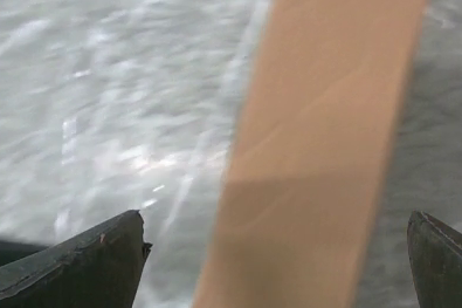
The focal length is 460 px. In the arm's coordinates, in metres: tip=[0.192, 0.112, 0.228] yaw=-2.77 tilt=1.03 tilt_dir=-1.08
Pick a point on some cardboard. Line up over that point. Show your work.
Cardboard: at (322, 113)
Where the gripper would land: (293, 224)
Error right in the image: about 0.011 m
Error up in the image: about 0.043 m
Image right, in the arm's axes = (cos(yaw), sin(yaw)) = (cos(-2.77), sin(-2.77)) = (-0.932, -0.363)
Image up, in the arm's axes = (-sin(yaw), cos(yaw)) = (0.363, -0.932)
Move = error right * image right + error up * image up = 0.011 * (-0.932, -0.363) + 0.043 * (0.363, -0.932) = (0.005, -0.044) m
Goal = tip + move = (0.192, 0.112) + (0.005, -0.044) = (0.197, 0.068) m
Distance to move = sqrt(0.005^2 + (-0.044)^2) = 0.044 m
Already lined up (within 0.02 m)? 0.044 >= 0.02, so no
